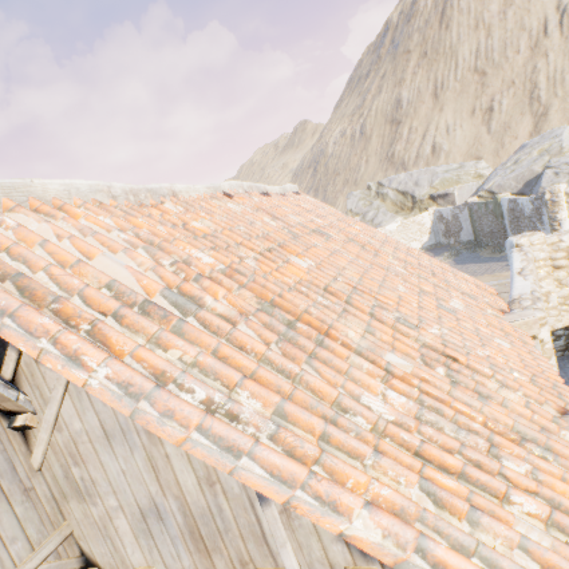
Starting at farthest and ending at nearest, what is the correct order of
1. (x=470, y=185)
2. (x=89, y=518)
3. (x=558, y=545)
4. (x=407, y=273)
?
(x=470, y=185) > (x=407, y=273) > (x=89, y=518) > (x=558, y=545)

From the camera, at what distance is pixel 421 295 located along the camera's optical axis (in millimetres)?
5036

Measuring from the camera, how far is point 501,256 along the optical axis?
25.6 m

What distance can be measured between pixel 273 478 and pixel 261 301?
145cm

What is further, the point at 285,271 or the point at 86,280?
the point at 285,271

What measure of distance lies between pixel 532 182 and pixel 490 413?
105 feet

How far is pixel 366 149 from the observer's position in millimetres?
77023

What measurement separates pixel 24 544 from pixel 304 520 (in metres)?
2.01

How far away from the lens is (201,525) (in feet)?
8.64

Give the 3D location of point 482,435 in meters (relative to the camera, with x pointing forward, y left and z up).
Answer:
(2.44, -1.13, -0.88)

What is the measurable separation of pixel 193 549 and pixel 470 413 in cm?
204

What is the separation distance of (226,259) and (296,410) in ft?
5.45

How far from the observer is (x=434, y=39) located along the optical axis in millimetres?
76737

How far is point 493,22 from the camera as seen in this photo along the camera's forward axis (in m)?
69.1

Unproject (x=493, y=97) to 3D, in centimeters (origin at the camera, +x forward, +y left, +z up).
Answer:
(6105, -2694, 2385)

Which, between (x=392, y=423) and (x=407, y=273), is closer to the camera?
(x=392, y=423)

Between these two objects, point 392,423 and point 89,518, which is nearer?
point 392,423

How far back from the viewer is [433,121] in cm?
6652

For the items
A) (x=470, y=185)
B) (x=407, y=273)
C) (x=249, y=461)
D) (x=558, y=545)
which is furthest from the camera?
(x=470, y=185)

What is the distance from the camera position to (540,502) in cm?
198

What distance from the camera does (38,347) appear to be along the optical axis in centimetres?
157

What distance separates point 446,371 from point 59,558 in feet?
10.5

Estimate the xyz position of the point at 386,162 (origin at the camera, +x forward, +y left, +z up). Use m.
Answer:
(70.13, -15.44, 18.27)
